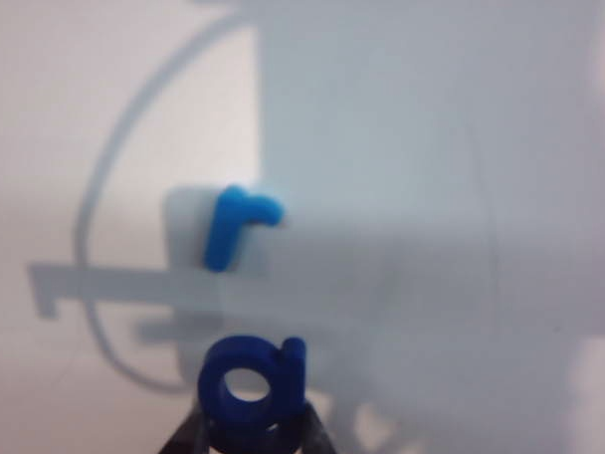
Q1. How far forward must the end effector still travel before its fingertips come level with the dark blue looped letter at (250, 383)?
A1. 3.3 centimetres.

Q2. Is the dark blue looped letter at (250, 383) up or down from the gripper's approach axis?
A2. Down.

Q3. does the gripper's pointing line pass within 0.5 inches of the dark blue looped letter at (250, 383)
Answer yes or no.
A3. no

